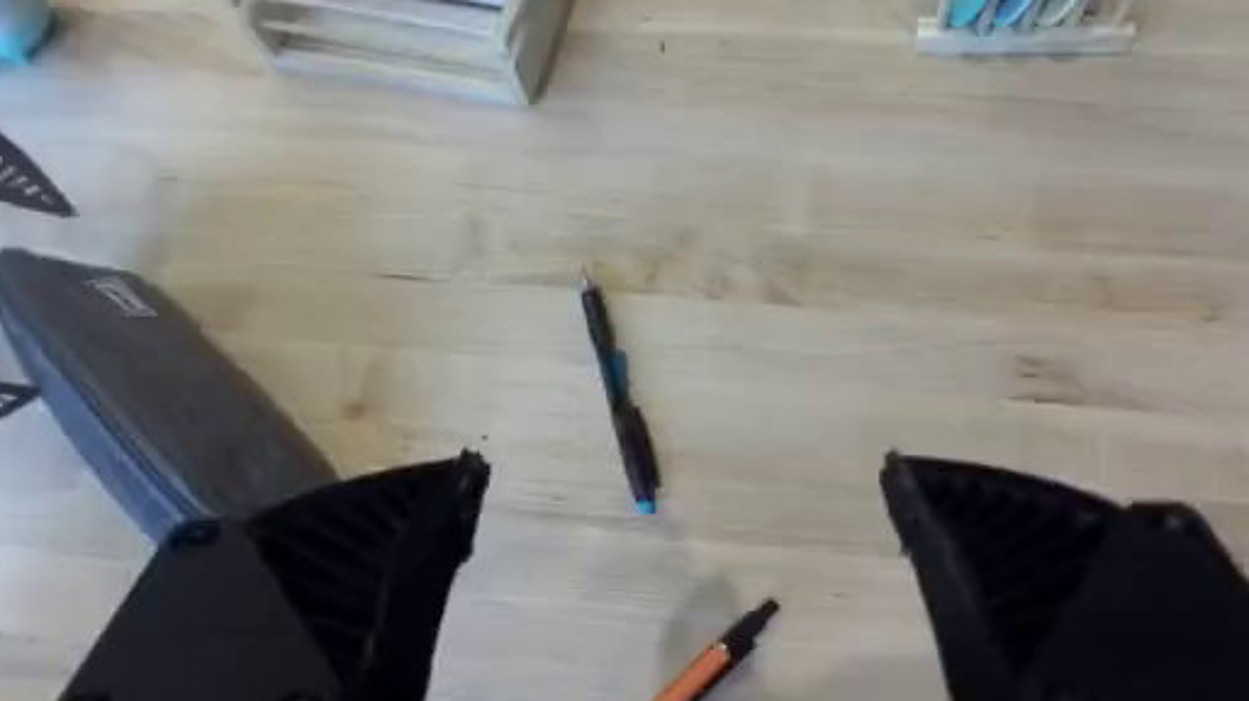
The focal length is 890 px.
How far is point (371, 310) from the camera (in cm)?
53.4
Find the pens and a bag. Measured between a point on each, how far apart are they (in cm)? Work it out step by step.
Pens: at (614, 407), depth ≈ 49.7 cm
Bag: at (154, 395), depth ≈ 45.3 cm
Offset across the image ≈ 23.1 cm
Depth offset = 49.7 - 45.3 = 4.4 cm
Distance = √(offset across the image² + depth offset²) = √(23.1² + 4.4²) = 23.5 cm
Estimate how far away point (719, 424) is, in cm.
49.5
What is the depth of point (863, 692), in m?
0.448
